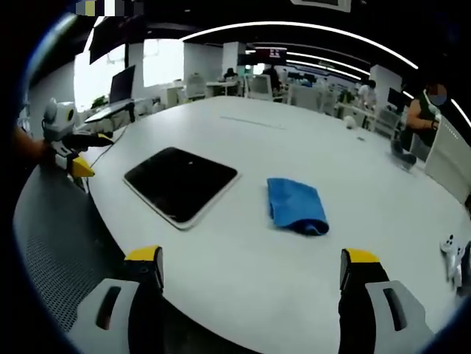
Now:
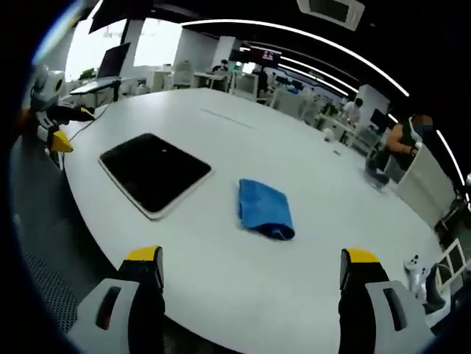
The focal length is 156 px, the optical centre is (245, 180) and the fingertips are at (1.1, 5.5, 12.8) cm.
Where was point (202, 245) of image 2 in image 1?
[233, 249]
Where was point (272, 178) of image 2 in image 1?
[300, 174]
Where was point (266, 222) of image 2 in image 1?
[298, 219]
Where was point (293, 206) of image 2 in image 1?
[324, 199]
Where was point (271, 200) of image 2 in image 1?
[302, 196]
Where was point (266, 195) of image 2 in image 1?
[295, 191]
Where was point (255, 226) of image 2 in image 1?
[287, 224]
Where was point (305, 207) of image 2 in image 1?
[337, 199]
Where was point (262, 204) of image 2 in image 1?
[292, 201]
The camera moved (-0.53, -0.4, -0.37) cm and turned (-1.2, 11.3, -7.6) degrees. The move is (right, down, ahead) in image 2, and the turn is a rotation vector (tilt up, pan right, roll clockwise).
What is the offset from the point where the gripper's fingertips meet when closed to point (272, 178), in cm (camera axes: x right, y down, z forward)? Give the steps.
Match in image 1: (300, 174)
Lens distortion: small
With the camera's turn undone = (300, 174) rotated by (1.2, -11.3, 7.6) degrees = (268, 176)
Parallax in x = 268 - 272 = -4 px, too small to triangulate
Depth ≈ 34.4 cm
Right of the camera ≈ 6.1 cm
Down from the camera ≈ -0.3 cm
From the fingertips = (right, down, depth) - fingertips = (6.1, -0.3, 34.4) - (1.1, 5.5, 12.8) = (5.0, -5.8, 21.6) cm
Is that point where the fingertips would close? no
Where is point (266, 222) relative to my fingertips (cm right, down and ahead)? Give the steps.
Match in image 1: (298, 219)
Lens distortion: small
With the camera's turn undone = (298, 219) rotated by (1.2, -11.3, 7.6) degrees = (260, 218)
Parallax in x = 260 - 266 = -6 px, too small to triangulate
Depth ≈ 21.5 cm
Right of the camera ≈ 2.9 cm
Down from the camera ≈ 6.0 cm
From the fingertips = (right, down, depth) - fingertips = (2.9, 6.0, 21.5) - (1.1, 5.5, 12.8) = (1.8, 0.5, 8.7) cm
Is that point where the fingertips would close? no
